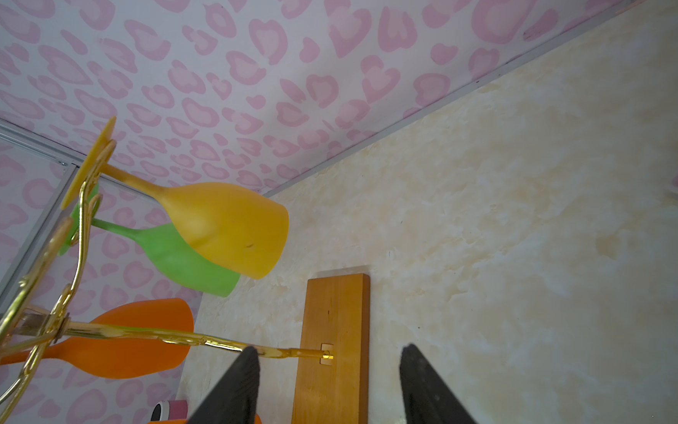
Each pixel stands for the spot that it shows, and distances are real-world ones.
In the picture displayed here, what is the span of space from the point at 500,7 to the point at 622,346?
14.41 inches

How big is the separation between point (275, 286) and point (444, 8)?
51.9 cm

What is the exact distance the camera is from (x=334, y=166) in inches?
21.95

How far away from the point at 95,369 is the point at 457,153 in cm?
46.4

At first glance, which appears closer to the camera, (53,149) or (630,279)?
(630,279)

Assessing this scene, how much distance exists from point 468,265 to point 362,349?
0.552 ft

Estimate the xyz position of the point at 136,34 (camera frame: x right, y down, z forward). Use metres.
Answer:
(-0.321, -0.264, 0.395)

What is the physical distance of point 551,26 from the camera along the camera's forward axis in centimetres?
35.5

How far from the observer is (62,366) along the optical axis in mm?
571

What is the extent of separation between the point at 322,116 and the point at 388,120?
12.9 centimetres

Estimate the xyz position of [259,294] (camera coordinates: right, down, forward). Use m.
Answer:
(-0.180, 0.175, 0.570)

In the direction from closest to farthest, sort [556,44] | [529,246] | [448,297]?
[529,246] → [448,297] → [556,44]

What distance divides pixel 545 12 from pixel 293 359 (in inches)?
23.27

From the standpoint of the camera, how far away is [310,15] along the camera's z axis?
0.359m

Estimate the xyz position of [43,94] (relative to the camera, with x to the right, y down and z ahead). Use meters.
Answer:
(-0.608, -0.226, 0.501)

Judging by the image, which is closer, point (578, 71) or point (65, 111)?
point (578, 71)

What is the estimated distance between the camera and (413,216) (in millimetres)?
387

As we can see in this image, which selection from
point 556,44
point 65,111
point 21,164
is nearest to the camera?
point 556,44

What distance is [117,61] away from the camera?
435mm

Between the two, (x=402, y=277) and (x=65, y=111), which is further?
(x=65, y=111)

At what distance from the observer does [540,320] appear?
0.256 metres

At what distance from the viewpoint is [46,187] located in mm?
610

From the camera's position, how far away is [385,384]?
326mm
